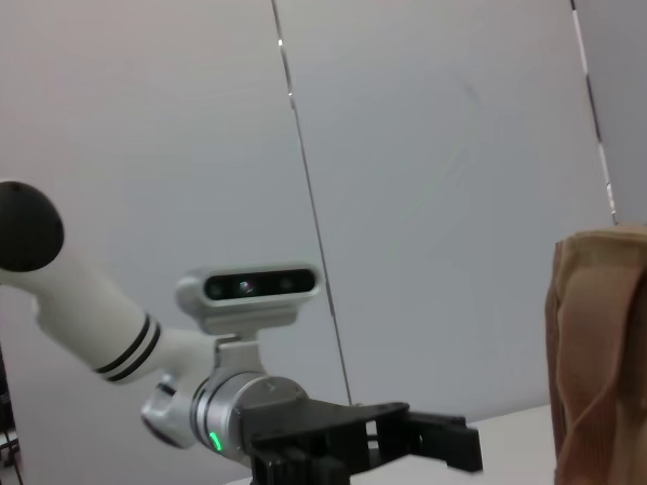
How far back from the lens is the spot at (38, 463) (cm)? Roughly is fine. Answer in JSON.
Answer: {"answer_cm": 78}
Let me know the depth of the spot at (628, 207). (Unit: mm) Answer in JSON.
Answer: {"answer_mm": 835}
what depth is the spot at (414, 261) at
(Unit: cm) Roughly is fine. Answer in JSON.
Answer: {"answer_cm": 84}
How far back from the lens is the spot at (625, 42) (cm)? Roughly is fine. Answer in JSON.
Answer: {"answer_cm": 79}
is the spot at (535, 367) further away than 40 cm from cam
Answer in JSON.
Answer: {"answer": true}
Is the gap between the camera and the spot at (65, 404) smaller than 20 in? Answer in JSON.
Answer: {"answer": false}
